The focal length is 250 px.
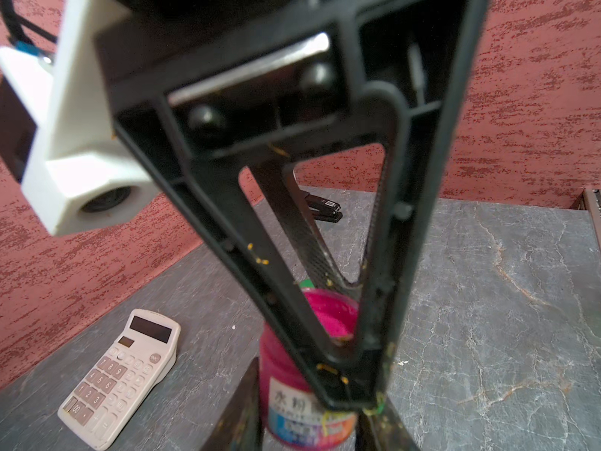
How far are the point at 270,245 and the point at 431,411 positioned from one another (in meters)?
0.29

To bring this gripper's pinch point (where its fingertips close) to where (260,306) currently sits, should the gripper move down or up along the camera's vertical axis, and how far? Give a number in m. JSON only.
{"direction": "up", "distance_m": 0.033}

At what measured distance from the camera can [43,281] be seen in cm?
46.2

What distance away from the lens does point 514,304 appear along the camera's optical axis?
318 millimetres

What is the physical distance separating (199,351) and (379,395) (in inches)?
15.26

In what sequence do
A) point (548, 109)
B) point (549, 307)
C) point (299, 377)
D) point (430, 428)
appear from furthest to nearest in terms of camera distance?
point (548, 109), point (549, 307), point (430, 428), point (299, 377)

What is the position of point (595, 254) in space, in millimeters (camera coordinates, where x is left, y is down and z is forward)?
(-420, 38, 347)

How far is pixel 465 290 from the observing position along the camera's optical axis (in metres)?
0.35

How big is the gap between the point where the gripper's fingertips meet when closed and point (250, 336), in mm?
311

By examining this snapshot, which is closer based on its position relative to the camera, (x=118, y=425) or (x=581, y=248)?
(x=118, y=425)

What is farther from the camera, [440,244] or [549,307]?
[440,244]

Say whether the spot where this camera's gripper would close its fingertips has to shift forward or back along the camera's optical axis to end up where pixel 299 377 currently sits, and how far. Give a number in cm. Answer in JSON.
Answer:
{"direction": "back", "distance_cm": 3.1}

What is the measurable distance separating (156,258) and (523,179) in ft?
2.68

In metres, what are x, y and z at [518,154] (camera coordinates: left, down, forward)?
(-0.436, -0.133, 0.493)

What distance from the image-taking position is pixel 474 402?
0.25 metres

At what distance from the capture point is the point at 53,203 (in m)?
0.09

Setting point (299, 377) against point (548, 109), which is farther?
point (548, 109)

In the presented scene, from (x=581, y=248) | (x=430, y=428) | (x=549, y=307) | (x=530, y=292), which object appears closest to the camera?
(x=430, y=428)

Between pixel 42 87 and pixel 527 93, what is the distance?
63.3 centimetres

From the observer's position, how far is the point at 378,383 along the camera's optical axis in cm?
5.6

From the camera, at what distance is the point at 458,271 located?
1.249ft

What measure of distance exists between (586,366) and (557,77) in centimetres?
42.4

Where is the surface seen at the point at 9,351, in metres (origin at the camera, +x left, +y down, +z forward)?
(0.492, 0.200, 0.443)

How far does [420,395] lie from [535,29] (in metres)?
0.55

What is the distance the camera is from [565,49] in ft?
1.28

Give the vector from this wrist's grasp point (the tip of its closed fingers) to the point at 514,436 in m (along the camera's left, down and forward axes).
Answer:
(-0.188, 0.126, 0.125)

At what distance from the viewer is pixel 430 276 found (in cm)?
38.9
